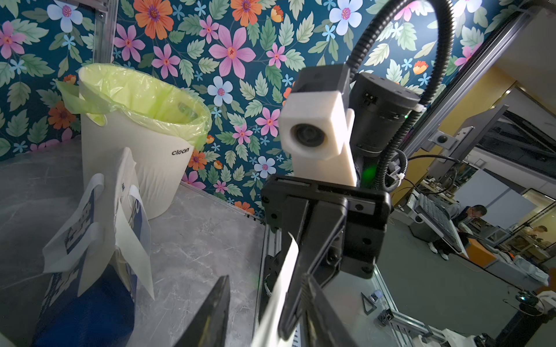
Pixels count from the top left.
- What is the depth gap between the gripper fingertips and the white strap at x=60, y=260, along the approach direction only?
- ~4.8 in.
- right shift needed to reach the white strap at x=60, y=260?
- No.
